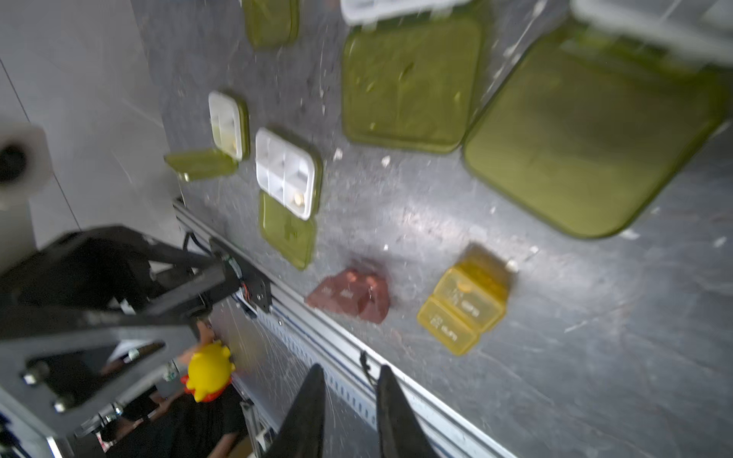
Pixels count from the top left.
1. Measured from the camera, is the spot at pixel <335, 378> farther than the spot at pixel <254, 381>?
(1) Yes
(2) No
(2)
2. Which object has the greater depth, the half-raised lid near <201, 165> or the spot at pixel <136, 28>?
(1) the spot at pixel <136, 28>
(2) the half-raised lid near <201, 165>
(1)
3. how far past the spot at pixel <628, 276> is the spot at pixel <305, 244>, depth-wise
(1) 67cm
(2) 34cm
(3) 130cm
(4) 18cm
(4)
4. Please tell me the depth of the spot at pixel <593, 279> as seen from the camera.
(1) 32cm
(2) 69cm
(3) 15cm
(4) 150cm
(3)
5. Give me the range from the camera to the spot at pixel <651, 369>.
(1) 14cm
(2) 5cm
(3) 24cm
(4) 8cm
(1)
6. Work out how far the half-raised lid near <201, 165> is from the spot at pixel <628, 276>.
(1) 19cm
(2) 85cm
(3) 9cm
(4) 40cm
(4)
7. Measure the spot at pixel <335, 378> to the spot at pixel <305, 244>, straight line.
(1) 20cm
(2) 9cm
(1)
